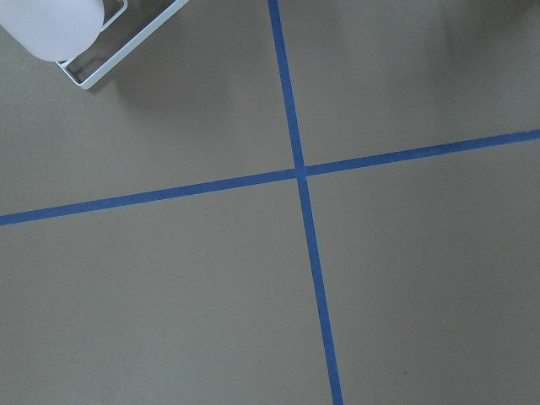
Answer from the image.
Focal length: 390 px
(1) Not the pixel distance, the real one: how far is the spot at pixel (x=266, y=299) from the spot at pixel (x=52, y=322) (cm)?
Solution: about 22.1 cm
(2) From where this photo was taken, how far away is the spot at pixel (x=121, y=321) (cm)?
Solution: about 40.2 cm
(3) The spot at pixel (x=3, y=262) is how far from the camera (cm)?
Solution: about 40.4 cm
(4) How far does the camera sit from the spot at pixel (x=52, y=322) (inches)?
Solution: about 15.9 in
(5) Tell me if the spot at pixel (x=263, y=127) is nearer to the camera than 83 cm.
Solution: yes
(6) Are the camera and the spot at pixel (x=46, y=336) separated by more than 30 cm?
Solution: yes
